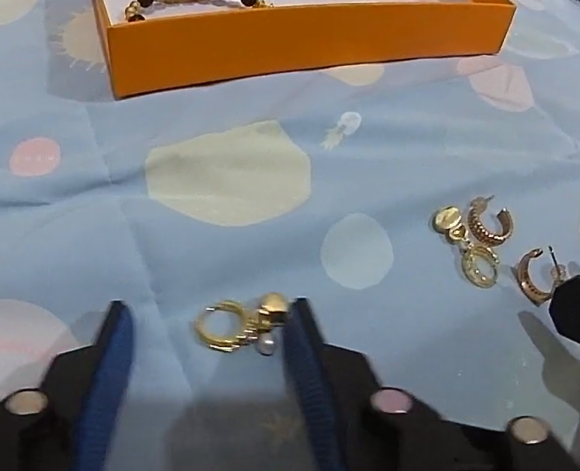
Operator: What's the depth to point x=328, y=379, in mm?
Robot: 91 millimetres
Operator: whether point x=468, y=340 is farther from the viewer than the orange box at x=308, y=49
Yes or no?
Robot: no
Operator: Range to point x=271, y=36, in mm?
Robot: 174 millimetres
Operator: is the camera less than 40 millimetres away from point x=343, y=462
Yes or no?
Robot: no
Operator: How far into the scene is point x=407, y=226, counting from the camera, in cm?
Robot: 15.6 centimetres
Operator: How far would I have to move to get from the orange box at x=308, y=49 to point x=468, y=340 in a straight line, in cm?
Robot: 12.8 centimetres
